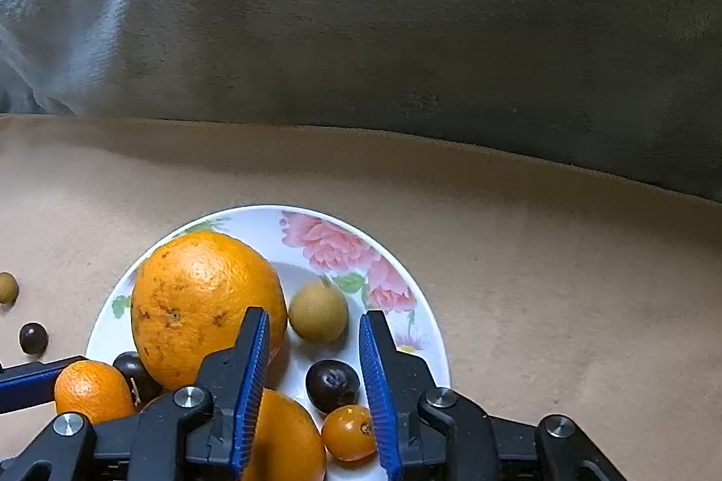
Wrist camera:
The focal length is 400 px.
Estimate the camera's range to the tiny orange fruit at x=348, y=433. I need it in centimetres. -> 13.8 centimetres, roughly.
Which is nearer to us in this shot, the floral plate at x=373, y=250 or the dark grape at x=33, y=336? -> Going with the floral plate.
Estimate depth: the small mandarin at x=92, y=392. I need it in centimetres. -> The depth is 12.3 centimetres.
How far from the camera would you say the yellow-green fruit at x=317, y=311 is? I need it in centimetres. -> Its depth is about 16.4 centimetres.
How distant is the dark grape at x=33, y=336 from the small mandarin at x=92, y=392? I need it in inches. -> Around 5.9 inches, point to point.
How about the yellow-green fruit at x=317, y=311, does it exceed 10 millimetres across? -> Yep.
